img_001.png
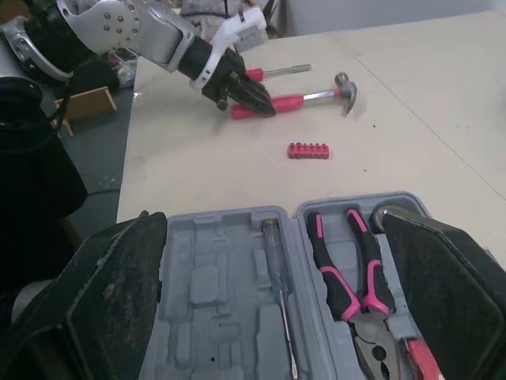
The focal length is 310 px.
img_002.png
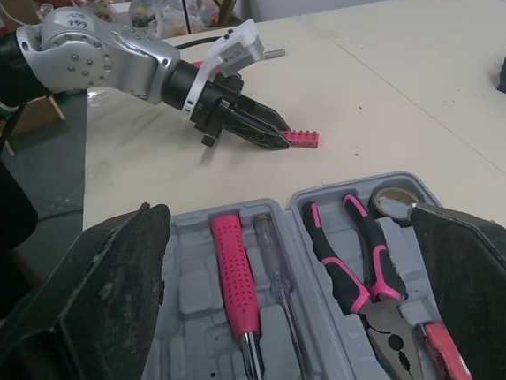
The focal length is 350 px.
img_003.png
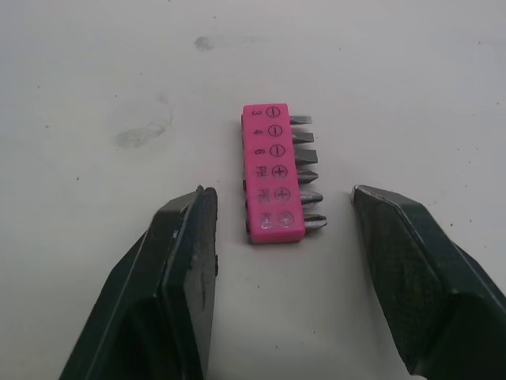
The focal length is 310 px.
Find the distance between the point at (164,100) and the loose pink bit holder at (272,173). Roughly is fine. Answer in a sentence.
That's roughly 6 centimetres.
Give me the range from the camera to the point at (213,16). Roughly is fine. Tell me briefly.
Roughly 15 centimetres.
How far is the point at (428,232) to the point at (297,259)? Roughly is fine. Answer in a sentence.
It's about 4 centimetres.
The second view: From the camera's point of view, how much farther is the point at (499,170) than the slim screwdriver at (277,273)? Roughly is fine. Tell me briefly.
Looks like 9 centimetres.
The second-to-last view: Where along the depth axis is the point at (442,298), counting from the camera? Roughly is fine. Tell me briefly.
8 centimetres or so.
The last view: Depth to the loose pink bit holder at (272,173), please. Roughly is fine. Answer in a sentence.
The depth is 10 centimetres.
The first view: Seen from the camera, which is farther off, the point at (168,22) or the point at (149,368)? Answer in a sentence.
The point at (168,22) is the farther one.
